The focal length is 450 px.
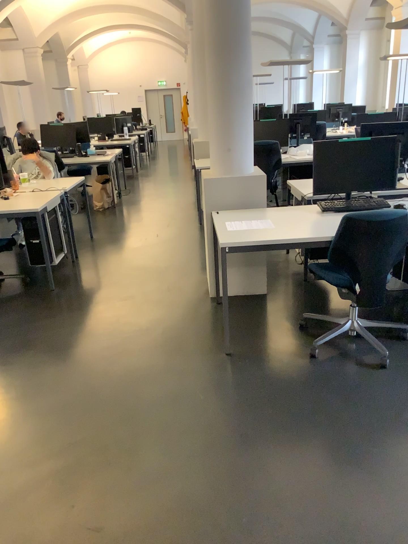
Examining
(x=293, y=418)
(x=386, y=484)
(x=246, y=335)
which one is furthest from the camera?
(x=246, y=335)

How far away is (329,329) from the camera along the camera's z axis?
297 centimetres

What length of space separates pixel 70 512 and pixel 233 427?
2.63 ft

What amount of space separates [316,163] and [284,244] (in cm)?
89

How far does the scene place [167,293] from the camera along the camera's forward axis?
3773 mm

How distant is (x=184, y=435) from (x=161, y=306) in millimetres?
1509

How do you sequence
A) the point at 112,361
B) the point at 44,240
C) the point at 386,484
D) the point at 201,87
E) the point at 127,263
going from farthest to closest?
the point at 127,263
the point at 44,240
the point at 201,87
the point at 112,361
the point at 386,484

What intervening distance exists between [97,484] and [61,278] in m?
2.61

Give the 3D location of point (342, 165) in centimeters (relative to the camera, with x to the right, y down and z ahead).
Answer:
(94, -68, 307)

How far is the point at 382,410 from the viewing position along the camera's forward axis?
223 cm

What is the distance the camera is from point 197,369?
8.79 ft

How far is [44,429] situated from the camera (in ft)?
7.35

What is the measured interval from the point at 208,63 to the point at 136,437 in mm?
2501

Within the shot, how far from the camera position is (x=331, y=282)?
2.72 metres

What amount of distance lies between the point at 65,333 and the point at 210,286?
118 cm

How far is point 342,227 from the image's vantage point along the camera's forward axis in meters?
2.53

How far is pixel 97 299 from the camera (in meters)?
3.73

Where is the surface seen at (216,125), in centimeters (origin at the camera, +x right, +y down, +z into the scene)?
(10, -104, 337)

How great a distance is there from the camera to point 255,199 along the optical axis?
344cm

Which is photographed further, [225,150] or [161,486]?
[225,150]

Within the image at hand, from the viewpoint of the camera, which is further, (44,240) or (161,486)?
(44,240)

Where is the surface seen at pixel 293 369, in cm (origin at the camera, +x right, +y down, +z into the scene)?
(52, 60, 262)

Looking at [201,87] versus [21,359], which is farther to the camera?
[201,87]
